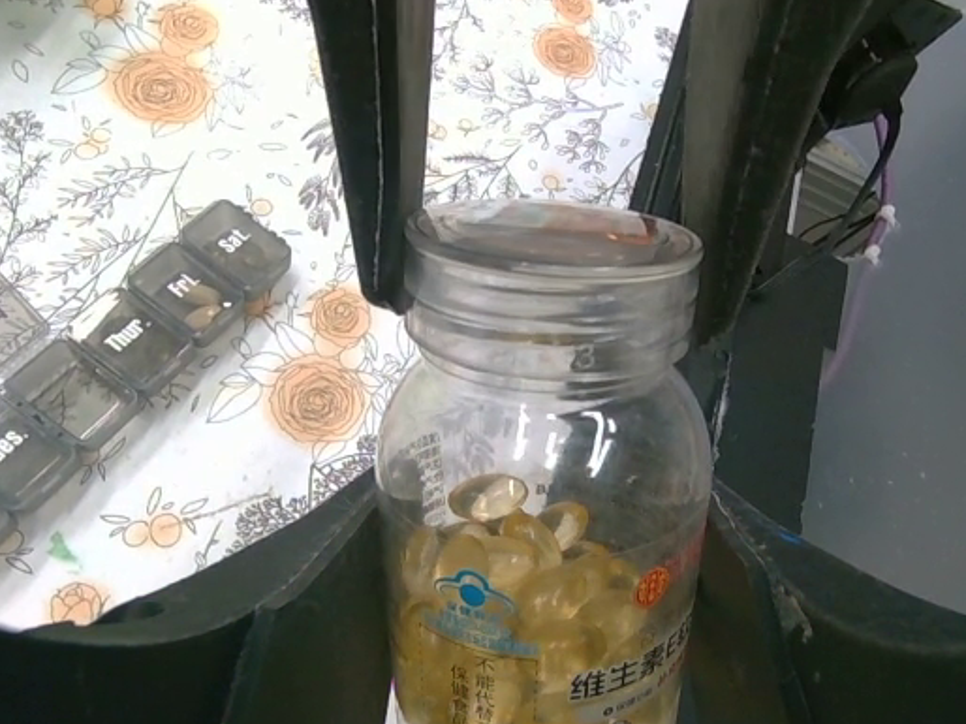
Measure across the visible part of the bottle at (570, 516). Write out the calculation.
Actual size ≈ 4.6 cm
Endpoints: (384, 516), (703, 516)
Apparent size = 703 - 384 = 319 px
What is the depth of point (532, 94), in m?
0.417
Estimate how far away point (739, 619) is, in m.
0.092
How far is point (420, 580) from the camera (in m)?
0.102
